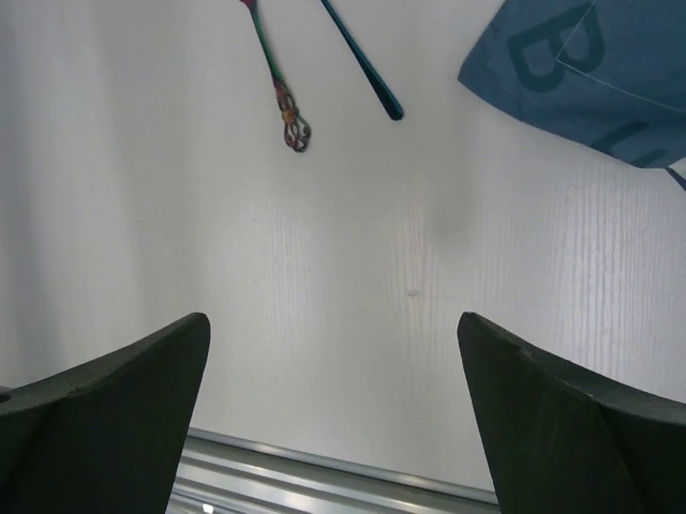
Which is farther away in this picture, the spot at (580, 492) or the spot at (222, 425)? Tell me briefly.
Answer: Probably the spot at (222, 425).
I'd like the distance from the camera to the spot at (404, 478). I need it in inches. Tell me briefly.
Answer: I'd estimate 15.4 inches.
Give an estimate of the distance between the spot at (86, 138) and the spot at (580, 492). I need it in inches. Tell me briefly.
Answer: ~20.8 inches
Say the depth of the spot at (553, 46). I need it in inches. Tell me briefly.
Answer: That's 11.3 inches.
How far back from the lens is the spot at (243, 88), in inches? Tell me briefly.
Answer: That's 14.8 inches.
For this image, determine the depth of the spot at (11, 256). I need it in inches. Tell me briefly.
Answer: It's about 21.0 inches away.
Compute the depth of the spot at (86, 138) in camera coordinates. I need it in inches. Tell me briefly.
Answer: That's 17.9 inches.
